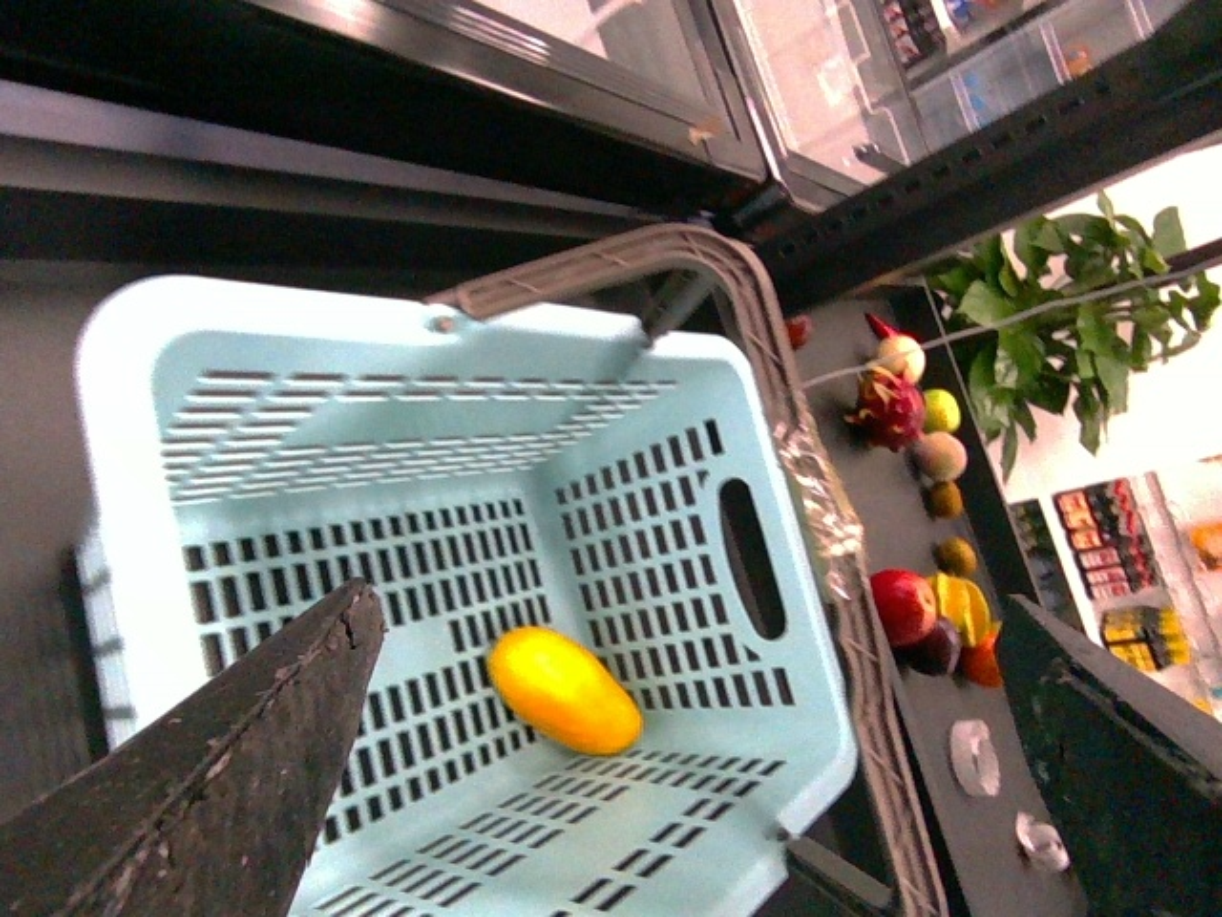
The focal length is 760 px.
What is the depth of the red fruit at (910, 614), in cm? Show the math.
True size: about 9.3 cm
Edge pixels: (895, 570), (919, 640)
Size in the image = sqrt((919 - 895)^2 + (640 - 570)^2) = 74 px
Distance from the camera = focal length * true size / size in the image = 760 * 9.3 / 74 = 95.5 cm
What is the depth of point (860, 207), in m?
0.71
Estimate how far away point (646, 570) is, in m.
0.55
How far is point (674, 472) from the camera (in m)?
0.53
